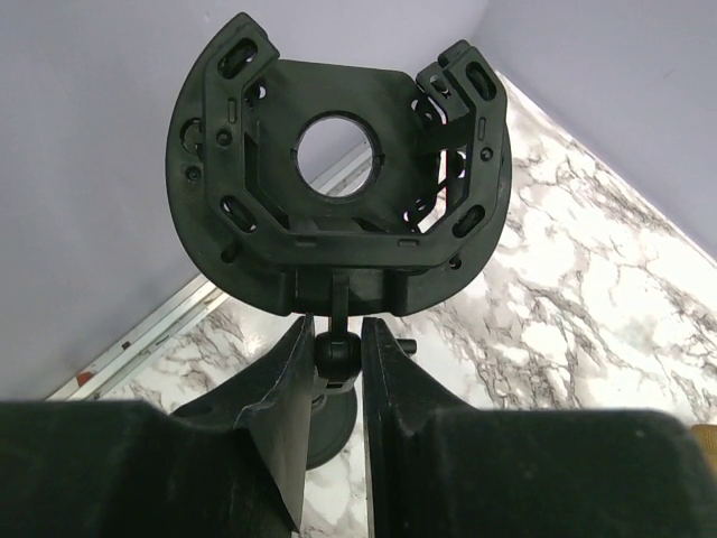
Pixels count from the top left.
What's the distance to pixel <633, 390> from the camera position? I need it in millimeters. Close to 474 mm.
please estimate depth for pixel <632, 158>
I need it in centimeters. Approximately 55.0 cm.
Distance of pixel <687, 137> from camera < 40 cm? no
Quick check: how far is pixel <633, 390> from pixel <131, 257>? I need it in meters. About 0.512 m, straight-line.
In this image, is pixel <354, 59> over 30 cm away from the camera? yes
